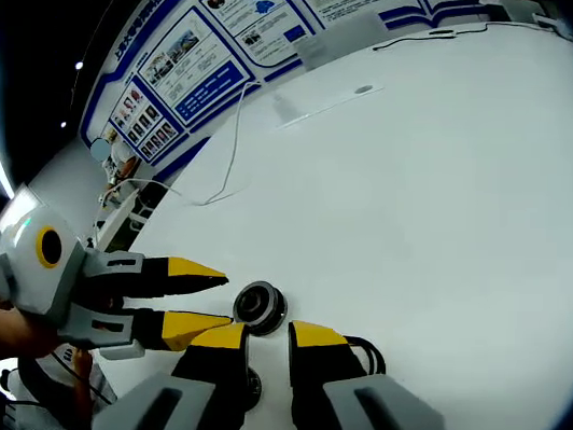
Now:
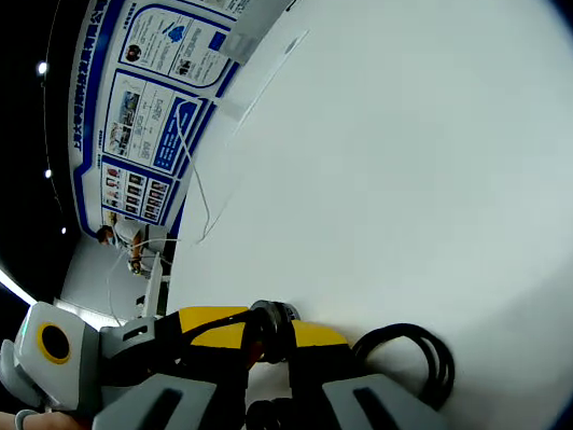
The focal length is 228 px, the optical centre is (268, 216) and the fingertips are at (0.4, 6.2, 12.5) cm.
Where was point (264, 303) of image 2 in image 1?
[268, 286]
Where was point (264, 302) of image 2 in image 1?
[268, 285]
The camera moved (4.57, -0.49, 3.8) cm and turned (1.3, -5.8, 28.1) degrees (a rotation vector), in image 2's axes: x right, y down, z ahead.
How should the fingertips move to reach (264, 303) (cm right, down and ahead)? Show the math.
In image 1: (268, 286)
Lens distortion: small
Without the rotation = (268, 286) rotated by (-1.3, 5.8, -28.1) degrees = (325, 278)
Shift in x = 325 − 264 = 61 px
Pixels from centre = 325 − 268 = 57 px
Depth = (focal length × move right − pixels from centre × move ahead) / shift = (228 × 4.57 − 57 × 3.8) / 61 = (1041.96 − 216.6) / 61 = 825.36 / 61 = 13.5 cm
Right of the camera ≈ -0.2 cm
Down from the camera ≈ 5.4 cm
From the fingertips = (right, down, depth) − fingertips = (-0.2, 5.4, 13.5) − (0.4, 6.2, 12.5) = (-0.6, -0.8, 1.0) cm
If I closed now, would that point be between the fingertips? maybe
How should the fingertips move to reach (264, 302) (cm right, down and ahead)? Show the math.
In image 1: (268, 285)
Lens distortion: small
Without the rotation = (268, 285) rotated by (-1.3, 5.8, -28.1) degrees = (325, 277)
Shift in x = 325 − 264 = 61 px
Pixels from centre = 325 − 268 = 57 px
Depth = (focal length × move right − pixels from centre × move ahead) / shift = (228 × 4.57 − 57 × 3.8) / 61 = (1041.96 − 216.6) / 61 = 825.36 / 61 = 13.5 cm
Right of the camera ≈ -0.2 cm
Down from the camera ≈ 5.4 cm
From the fingertips = (right, down, depth) − fingertips = (-0.2, 5.4, 13.5) − (0.4, 6.2, 12.5) = (-0.6, -0.8, 1.0) cm
If I closed now, would that point be between the fingertips? maybe
